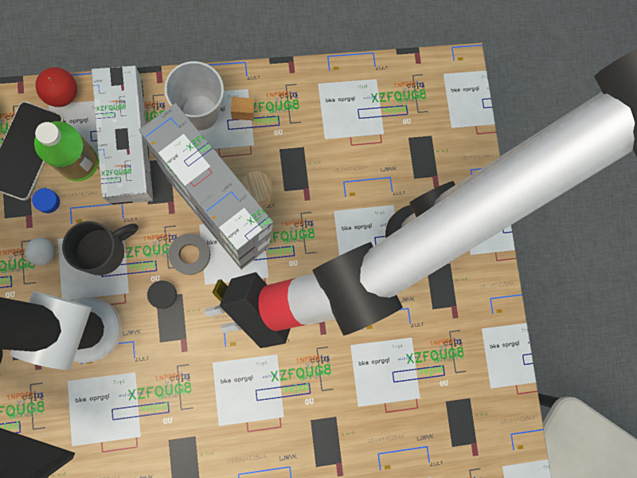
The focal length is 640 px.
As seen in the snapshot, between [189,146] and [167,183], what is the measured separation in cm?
27.6

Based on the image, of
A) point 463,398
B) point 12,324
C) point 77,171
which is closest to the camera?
point 12,324

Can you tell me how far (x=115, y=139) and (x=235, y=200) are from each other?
1.013 ft

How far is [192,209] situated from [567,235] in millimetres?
1416

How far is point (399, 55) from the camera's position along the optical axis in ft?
3.64

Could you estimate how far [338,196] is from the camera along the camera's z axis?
106.3 centimetres

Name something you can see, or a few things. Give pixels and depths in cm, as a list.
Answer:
- phone [21, 150]: 101.3 cm
- cylinder [258, 187]: 96.8 cm
- block [242, 108]: 102.7 cm
- box [121, 135]: 97.6 cm

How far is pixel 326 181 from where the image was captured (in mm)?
1065

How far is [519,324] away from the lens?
1064 mm

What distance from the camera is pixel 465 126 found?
43.42 inches

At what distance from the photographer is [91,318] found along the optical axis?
908 mm

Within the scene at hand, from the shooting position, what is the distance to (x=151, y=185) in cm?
103.2

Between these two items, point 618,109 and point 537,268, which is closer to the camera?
point 618,109

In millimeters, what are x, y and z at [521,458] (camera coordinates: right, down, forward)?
(330, 357, 1034)

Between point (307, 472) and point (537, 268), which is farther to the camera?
point (537, 268)

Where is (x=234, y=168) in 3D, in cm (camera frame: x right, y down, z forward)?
(-13.9, -11.7, 105.2)

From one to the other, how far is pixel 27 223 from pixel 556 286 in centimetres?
158.2

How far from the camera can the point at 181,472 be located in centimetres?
97.8
